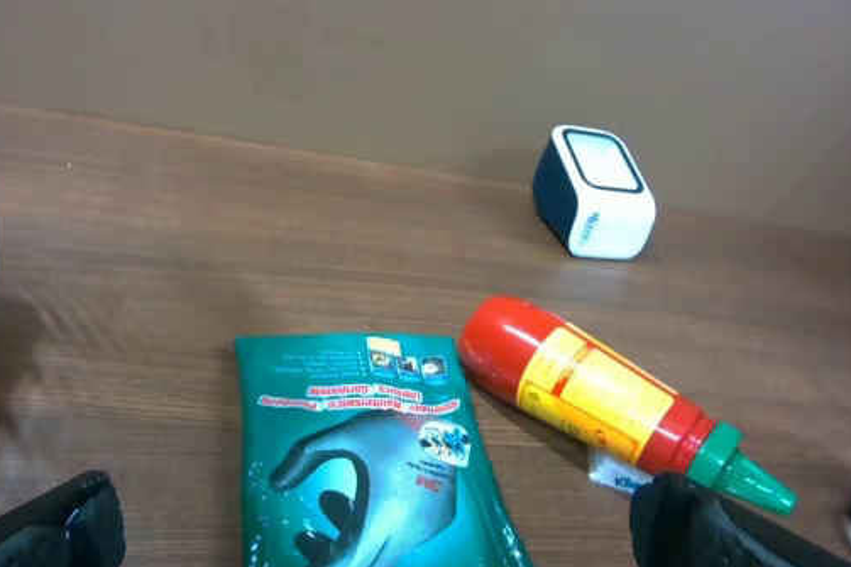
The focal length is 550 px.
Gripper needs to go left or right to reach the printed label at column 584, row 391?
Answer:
right
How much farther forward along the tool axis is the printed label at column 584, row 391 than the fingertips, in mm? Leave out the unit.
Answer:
176
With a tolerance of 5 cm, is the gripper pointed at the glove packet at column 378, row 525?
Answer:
no
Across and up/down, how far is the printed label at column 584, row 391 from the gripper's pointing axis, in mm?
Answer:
right 107, down 100
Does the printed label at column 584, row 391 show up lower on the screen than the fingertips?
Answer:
no
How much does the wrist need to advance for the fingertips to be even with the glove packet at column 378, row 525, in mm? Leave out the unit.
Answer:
107
